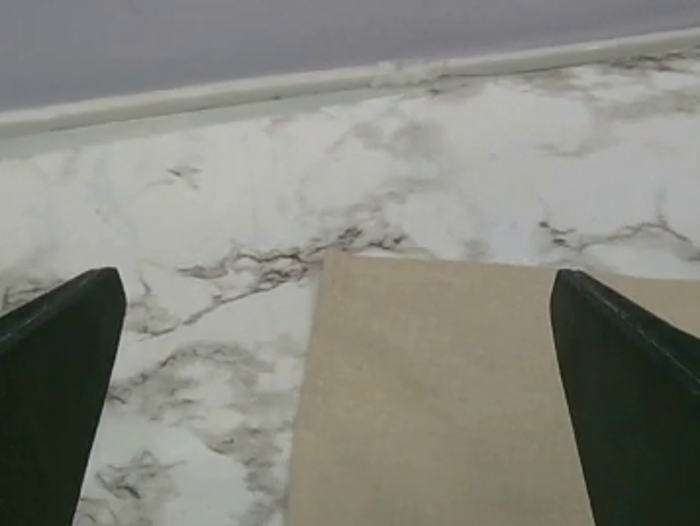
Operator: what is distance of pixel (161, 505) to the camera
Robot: 31.5 cm
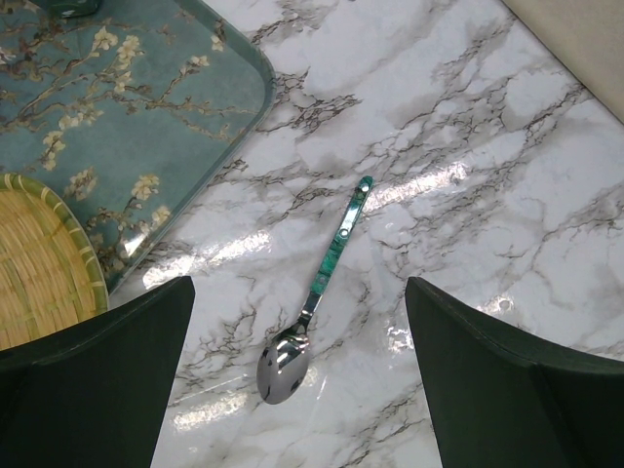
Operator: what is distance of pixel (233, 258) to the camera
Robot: 34.2 cm
